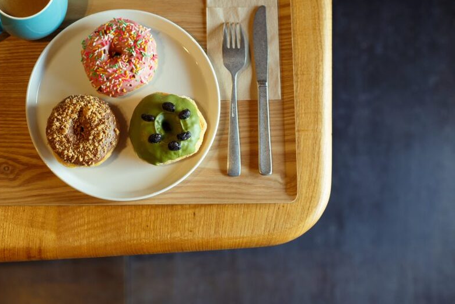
[request] Estimate how far the wooden tray seen at (179,7) lies from the metal knife seen at (262,89) in the physical scene. A rough figure will do. Reply in plain English.
[reply] Approximately 0.14 m.
[request] What is the depth value of the white plate? A rough figure will do. Reply in plain English.
[reply] Approximately 0.78 m.
[request] What is the distance between the camera and the metal fork? A rough figure will do. Reply in plain English.
[reply] Around 0.77 m.
